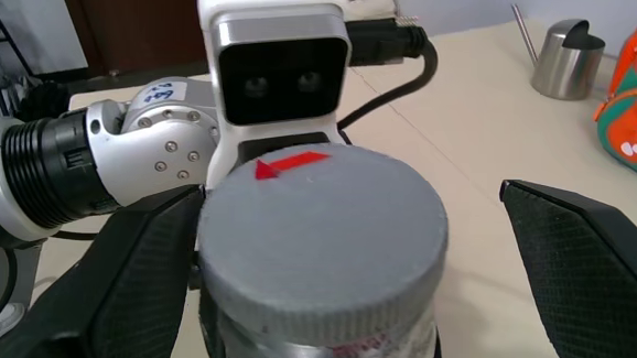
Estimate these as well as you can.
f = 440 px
### width of the matt grey ribbed lid in centimeters?
Roughly 4.0 centimetres

